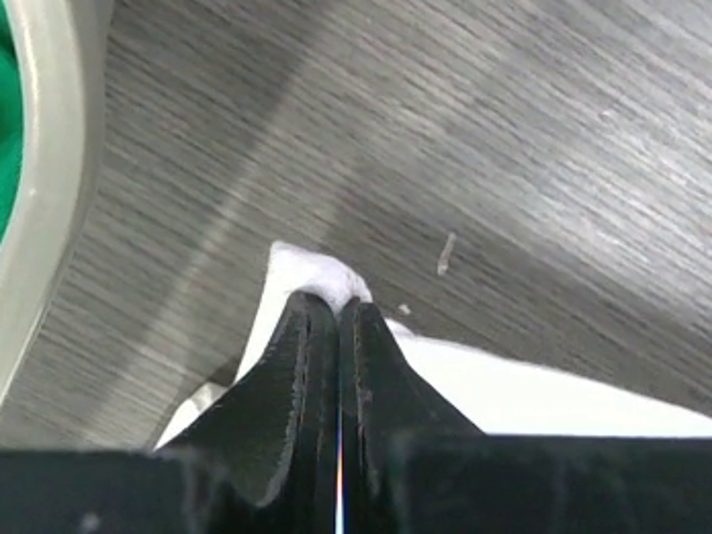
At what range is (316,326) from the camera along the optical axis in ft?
0.408

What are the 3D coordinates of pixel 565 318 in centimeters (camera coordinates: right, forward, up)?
(4.8, 18.6, -1.2)

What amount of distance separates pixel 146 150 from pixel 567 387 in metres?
0.113

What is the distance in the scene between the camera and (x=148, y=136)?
0.171m

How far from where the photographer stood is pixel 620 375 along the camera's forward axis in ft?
0.631

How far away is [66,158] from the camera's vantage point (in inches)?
4.07

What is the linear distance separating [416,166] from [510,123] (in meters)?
0.021

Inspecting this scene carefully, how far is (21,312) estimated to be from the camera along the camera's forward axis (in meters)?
0.119

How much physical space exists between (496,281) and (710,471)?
5.84 inches

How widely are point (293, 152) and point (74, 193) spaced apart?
0.070m

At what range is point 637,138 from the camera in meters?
0.161

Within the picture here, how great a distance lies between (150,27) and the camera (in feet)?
0.519

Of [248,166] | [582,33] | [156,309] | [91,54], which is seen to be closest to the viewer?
[91,54]

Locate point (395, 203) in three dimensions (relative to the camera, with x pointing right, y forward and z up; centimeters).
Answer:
(0.9, 17.4, 1.4)

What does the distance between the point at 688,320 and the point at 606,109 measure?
0.056m

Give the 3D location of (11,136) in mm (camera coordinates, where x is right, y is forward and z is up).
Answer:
(-55, 126, 21)

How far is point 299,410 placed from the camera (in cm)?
9.1

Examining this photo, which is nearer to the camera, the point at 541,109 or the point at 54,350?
the point at 541,109

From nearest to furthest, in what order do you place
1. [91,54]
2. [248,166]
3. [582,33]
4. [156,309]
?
[91,54]
[582,33]
[248,166]
[156,309]

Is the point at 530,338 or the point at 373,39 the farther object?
the point at 530,338

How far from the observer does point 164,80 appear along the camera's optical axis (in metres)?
0.164

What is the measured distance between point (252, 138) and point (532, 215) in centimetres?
6.2

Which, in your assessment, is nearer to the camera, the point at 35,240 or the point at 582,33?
the point at 35,240
